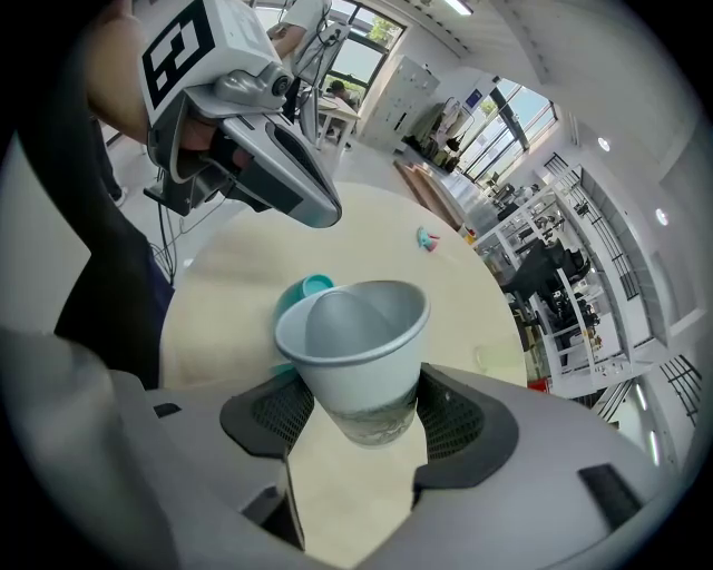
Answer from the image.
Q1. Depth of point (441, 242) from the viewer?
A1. 52.3 cm

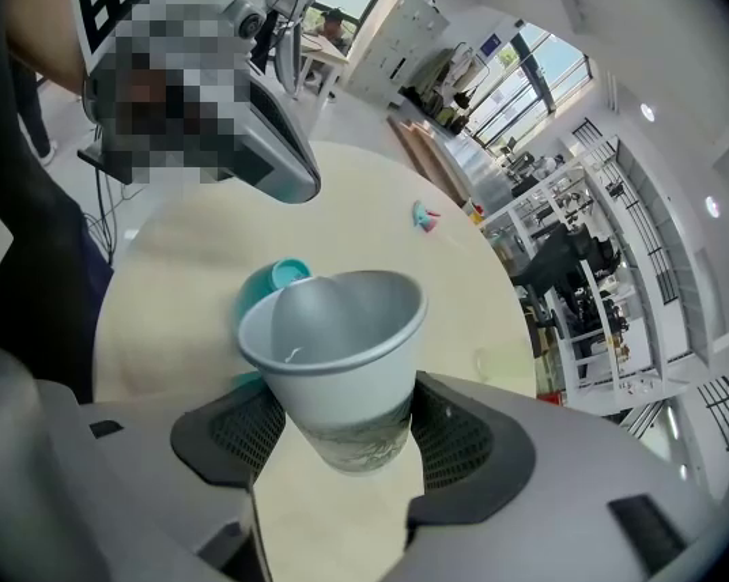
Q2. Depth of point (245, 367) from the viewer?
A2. 19.2 cm

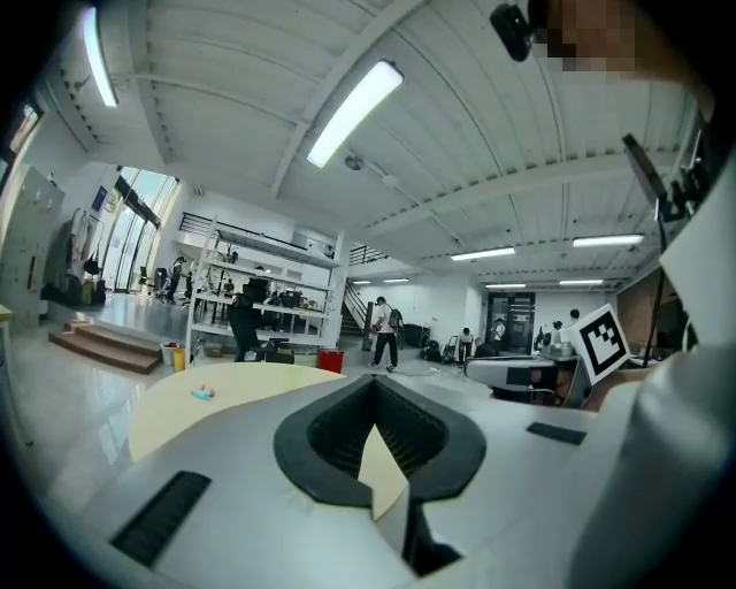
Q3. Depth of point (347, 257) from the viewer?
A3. 322.9 cm

